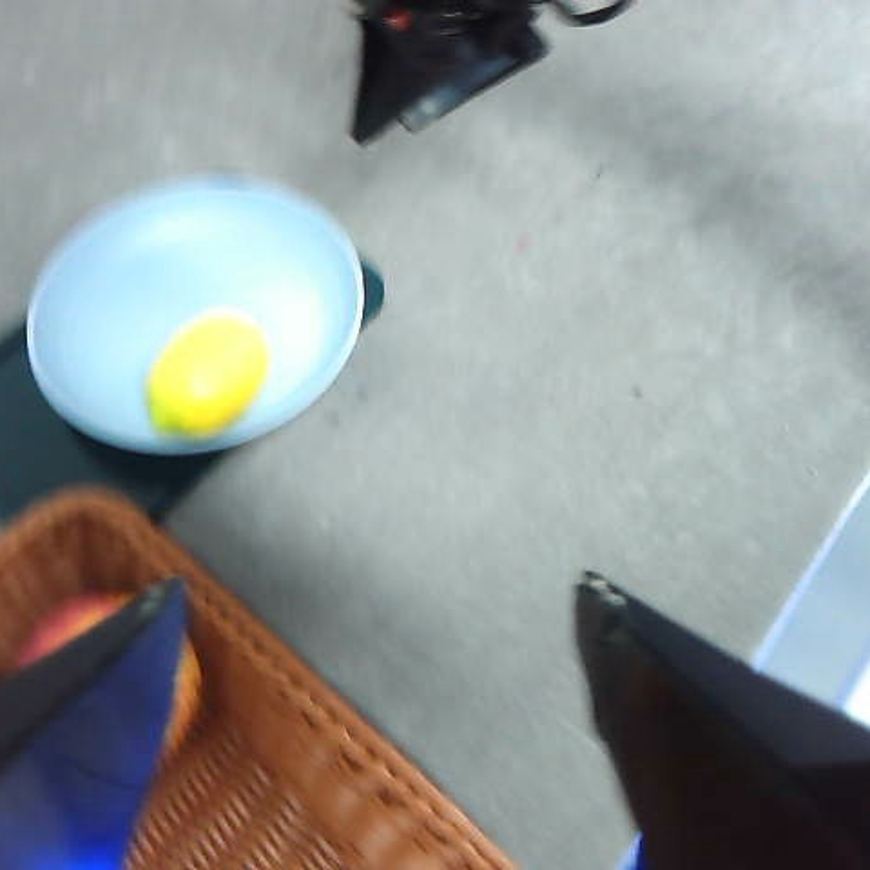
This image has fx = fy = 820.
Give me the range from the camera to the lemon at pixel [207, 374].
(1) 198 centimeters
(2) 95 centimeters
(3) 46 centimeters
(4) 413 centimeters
3
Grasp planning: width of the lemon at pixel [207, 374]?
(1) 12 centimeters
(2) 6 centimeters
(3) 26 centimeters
2
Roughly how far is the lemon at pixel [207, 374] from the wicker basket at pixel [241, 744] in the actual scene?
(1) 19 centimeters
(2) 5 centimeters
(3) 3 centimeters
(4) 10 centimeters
1
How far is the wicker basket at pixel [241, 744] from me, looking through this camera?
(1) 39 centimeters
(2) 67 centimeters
1
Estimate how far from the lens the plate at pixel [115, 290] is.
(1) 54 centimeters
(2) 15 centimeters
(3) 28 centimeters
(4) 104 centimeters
1
